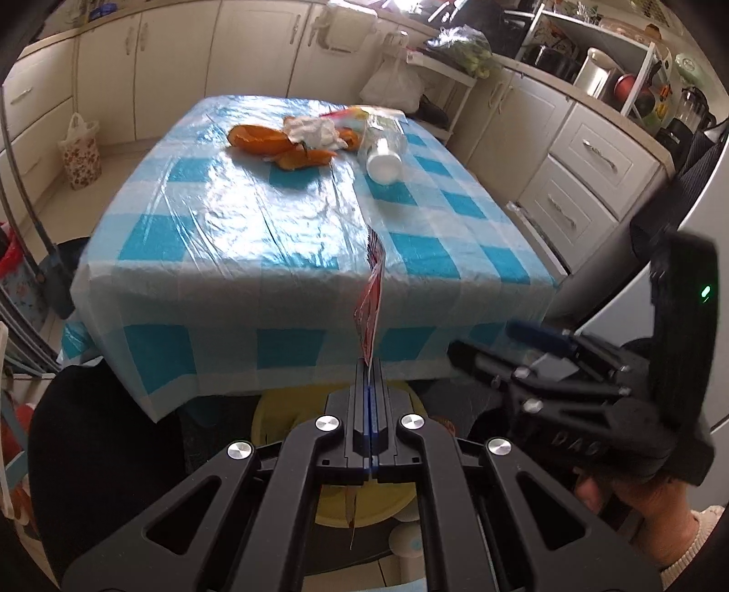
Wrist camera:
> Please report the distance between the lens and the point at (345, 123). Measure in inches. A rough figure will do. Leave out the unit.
15
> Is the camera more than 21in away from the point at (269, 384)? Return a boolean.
False
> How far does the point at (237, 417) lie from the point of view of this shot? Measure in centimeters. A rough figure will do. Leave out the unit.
48
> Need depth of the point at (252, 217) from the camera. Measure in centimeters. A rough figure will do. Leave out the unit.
21
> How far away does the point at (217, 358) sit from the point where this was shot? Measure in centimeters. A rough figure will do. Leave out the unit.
21
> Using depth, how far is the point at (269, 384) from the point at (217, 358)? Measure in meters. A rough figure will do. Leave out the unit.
0.06
